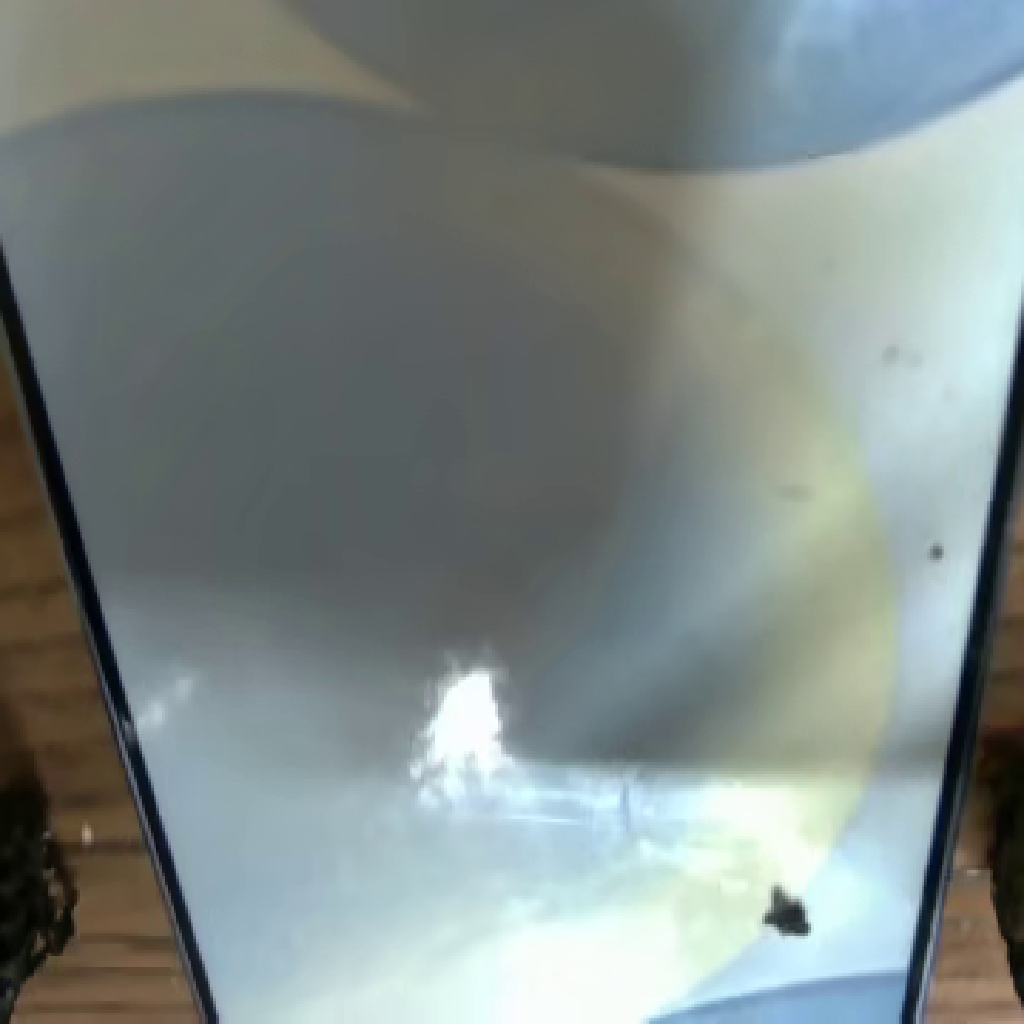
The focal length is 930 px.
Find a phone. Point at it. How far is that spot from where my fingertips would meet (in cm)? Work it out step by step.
Where the fingertips would meet: at (482, 841), depth: about 9.5 cm
Phone: at (530, 297), depth: about 6.8 cm
Forward = object depth - fingertip depth = 6.8 - 9.5 = -2.7 cm
Right of the fingertips: about 0.4 cm
Down from the fingertips: about -5.0 cm
Straight-line distance = sqrt(forward^2 + right^2 + down^2) = sqrt((-2.7)^2 + 0.4^2 + (-5.0)^2) = 5.7 cm
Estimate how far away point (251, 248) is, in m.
0.067
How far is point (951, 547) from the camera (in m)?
0.079
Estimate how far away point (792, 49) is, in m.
0.061
